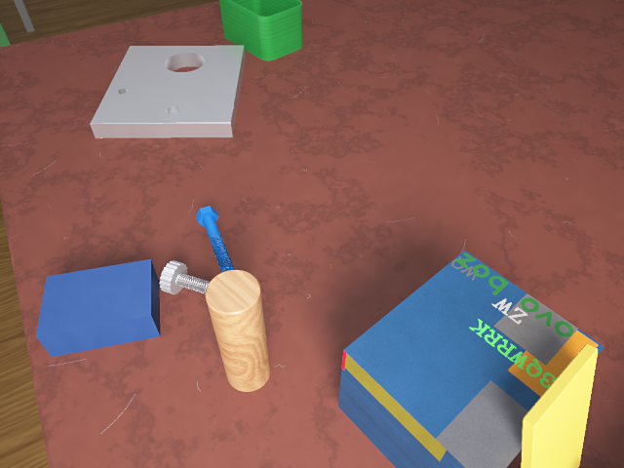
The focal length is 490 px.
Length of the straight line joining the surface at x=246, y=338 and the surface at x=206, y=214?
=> about 13 cm
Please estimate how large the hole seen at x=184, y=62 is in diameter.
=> about 4 cm
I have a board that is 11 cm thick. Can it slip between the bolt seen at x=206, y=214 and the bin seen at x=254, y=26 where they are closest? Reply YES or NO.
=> YES
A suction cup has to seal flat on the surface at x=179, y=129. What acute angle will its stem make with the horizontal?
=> about 0 deg
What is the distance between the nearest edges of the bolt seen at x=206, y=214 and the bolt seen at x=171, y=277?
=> about 1 cm
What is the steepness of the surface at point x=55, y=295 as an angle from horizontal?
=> about 0 deg
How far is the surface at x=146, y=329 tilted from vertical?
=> about 0 deg
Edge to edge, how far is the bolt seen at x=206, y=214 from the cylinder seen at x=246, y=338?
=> about 5 cm
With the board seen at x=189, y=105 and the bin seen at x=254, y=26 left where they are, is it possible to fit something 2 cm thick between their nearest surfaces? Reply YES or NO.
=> NO
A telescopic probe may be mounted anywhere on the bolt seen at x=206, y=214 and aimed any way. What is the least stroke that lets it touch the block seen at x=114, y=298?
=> about 4 cm
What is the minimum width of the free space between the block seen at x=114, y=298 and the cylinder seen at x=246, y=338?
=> about 4 cm
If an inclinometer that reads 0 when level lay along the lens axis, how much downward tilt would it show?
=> about 47 deg
